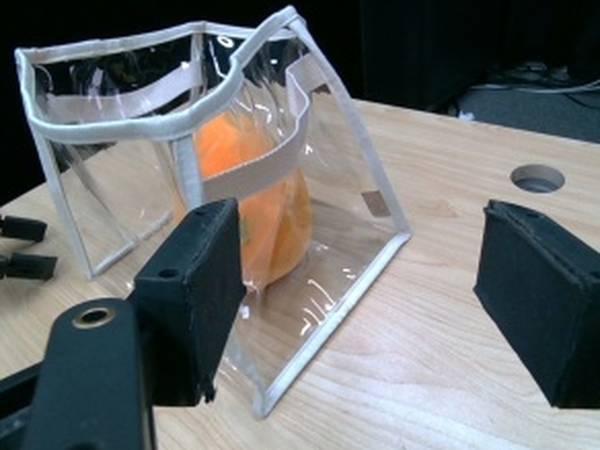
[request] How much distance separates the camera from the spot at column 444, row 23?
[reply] 148.6 cm
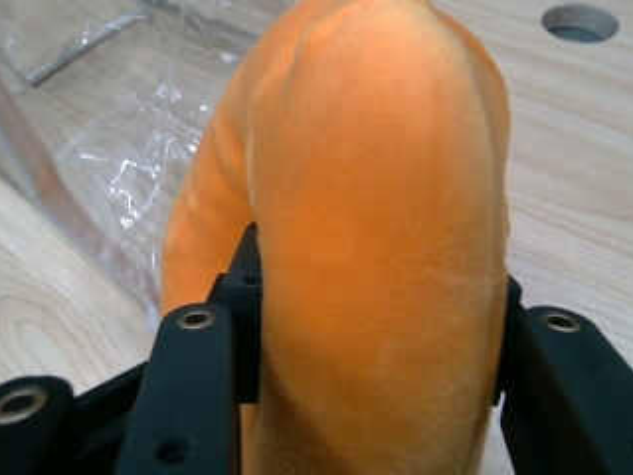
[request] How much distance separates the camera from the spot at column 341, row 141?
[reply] 6.7 cm
